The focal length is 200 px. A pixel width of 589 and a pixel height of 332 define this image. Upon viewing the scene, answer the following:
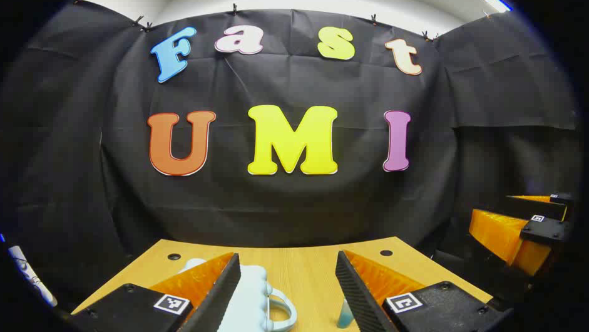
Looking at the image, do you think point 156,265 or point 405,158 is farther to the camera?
point 405,158

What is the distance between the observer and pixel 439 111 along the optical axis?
76.5 centimetres

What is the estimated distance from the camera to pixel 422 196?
776 mm

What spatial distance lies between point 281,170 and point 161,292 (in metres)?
0.672

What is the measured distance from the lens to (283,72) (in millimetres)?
749

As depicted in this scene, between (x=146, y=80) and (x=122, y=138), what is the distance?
1.107ft

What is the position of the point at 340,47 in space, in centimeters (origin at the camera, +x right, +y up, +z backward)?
(21.7, 63.0, -76.6)

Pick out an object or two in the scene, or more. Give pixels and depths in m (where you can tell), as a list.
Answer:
- small teal skin care bottle (345,312)
- wooden table (306,267): 0.587 m
- pale blue suitcase (247,314)

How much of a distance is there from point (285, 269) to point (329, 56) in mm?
971

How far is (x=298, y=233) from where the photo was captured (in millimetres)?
756

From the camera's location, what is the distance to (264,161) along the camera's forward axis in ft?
2.396

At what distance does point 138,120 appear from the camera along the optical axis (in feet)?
2.254

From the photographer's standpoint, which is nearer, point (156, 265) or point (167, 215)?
point (156, 265)

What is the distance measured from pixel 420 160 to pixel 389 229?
388 mm

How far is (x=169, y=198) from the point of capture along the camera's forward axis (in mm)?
700

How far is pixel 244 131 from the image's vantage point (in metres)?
0.731

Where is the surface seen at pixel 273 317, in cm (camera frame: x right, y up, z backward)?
(-4.7, -40.2, -33.9)
